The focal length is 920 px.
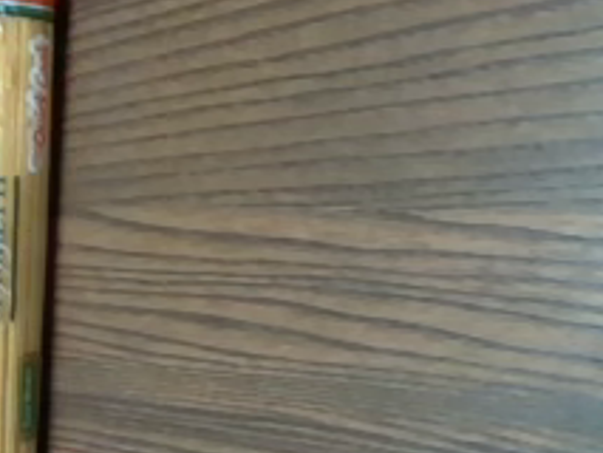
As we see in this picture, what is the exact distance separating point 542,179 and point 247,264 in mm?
111

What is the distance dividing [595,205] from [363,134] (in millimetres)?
82

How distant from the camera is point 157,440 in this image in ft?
1.157

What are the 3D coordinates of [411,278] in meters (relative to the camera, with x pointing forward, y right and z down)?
(0.297, 0.037, 0.017)

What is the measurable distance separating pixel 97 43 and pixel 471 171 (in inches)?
6.43

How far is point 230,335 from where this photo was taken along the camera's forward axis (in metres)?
0.335

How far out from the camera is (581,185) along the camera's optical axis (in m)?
0.267

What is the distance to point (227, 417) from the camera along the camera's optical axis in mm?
335

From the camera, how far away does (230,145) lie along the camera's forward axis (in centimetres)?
33.5

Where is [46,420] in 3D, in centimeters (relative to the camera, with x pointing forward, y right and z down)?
(38.2, -9.9, 7.7)

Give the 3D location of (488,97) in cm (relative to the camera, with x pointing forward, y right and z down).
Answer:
(28.3, 5.9, -4.0)

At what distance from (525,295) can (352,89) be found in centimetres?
9.0

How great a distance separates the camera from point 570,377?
26.9 cm

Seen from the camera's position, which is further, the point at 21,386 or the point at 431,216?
the point at 21,386

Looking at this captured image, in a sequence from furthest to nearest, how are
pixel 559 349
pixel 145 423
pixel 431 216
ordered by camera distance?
pixel 145 423, pixel 431 216, pixel 559 349

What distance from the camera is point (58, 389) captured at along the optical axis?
14.91 inches

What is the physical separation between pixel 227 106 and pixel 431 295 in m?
0.103

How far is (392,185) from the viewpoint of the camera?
0.301 m

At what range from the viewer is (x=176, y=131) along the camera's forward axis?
13.69 inches

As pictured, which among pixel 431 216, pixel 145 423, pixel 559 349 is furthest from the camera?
pixel 145 423

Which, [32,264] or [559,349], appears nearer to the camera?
[559,349]

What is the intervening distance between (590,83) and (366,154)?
78 millimetres
